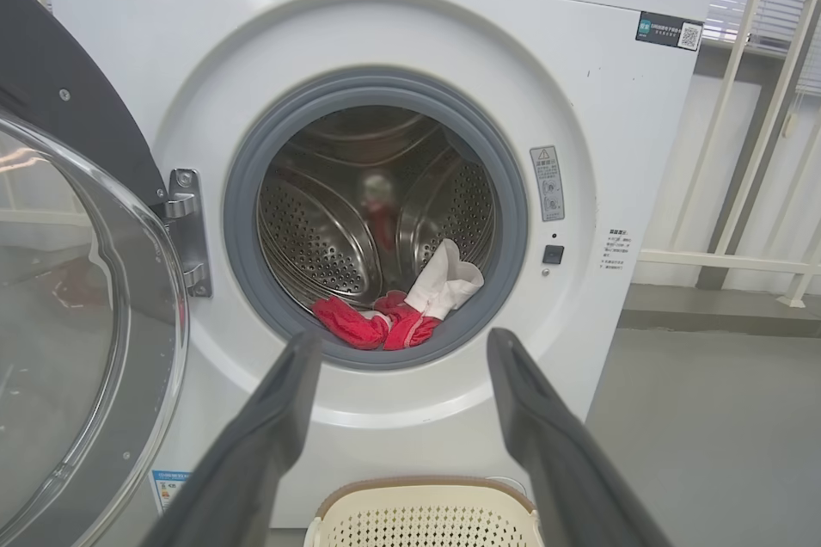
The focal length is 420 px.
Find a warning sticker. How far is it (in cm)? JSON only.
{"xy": [545, 161], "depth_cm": 44.4}
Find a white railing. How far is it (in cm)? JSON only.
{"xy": [664, 251], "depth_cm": 152.0}
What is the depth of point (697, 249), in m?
1.57
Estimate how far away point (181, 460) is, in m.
0.56
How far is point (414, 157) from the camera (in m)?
0.77
